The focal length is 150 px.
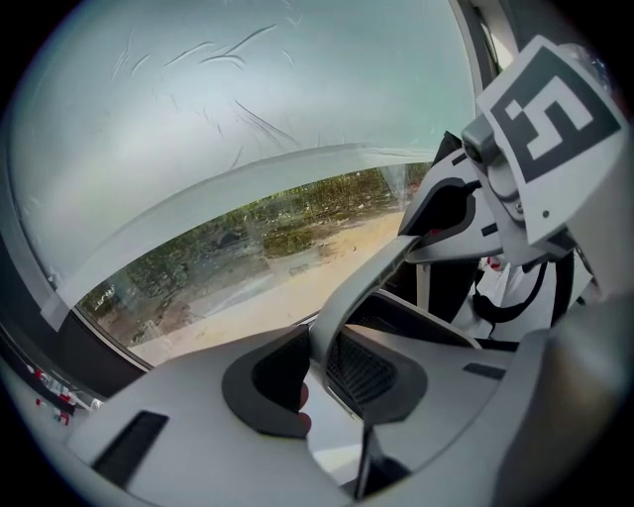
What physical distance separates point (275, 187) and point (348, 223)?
3.858 ft

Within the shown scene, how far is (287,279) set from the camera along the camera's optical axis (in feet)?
2.278

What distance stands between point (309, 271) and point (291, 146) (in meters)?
0.617

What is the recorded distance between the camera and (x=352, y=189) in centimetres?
167.6

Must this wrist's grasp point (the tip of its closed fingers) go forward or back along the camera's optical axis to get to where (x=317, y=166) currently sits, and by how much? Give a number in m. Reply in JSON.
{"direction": "forward", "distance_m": 0.098}

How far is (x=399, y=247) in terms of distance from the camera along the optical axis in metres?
0.128

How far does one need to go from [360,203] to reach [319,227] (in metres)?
0.631

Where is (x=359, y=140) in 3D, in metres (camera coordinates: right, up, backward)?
(0.070, 0.190, -0.215)

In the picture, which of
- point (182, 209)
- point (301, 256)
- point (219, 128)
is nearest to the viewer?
point (219, 128)

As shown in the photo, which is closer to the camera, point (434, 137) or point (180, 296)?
point (434, 137)

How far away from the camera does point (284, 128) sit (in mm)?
161

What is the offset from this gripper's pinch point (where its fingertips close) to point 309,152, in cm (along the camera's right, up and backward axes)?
(-2.0, 19.6, -8.2)

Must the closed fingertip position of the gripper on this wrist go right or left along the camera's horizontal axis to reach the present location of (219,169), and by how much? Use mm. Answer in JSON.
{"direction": "left", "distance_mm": 128}

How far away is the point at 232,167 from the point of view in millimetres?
157

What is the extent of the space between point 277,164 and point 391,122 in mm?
247

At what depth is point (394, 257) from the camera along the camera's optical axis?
0.119m

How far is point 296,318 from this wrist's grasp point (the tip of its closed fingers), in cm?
43.6

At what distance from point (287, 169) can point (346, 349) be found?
0.213 meters

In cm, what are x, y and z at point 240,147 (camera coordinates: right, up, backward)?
(-9.5, 12.8, -14.9)

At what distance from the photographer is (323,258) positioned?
3.061ft

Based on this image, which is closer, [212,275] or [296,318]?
[296,318]

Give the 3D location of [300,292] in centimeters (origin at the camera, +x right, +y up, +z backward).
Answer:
(-7.2, -17.1, -61.3)

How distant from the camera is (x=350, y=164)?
0.756 feet

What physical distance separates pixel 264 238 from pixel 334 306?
1.279 meters

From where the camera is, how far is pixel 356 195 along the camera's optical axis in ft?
5.477

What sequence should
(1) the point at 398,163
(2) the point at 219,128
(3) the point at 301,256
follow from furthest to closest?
(3) the point at 301,256
(1) the point at 398,163
(2) the point at 219,128

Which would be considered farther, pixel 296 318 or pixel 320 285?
pixel 320 285
